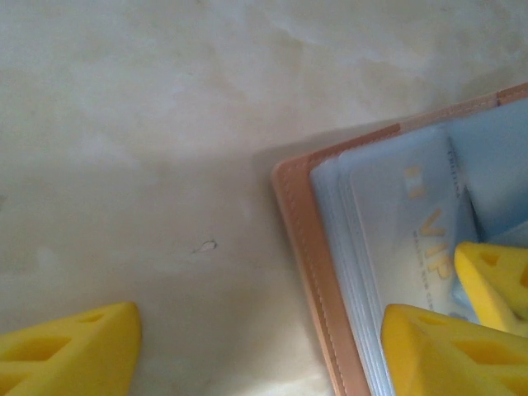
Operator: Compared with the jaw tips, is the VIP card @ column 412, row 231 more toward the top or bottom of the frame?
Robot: top
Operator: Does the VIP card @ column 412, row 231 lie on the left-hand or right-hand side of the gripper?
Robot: right
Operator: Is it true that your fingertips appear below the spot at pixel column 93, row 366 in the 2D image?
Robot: no
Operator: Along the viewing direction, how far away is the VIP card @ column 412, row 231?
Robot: 114 mm
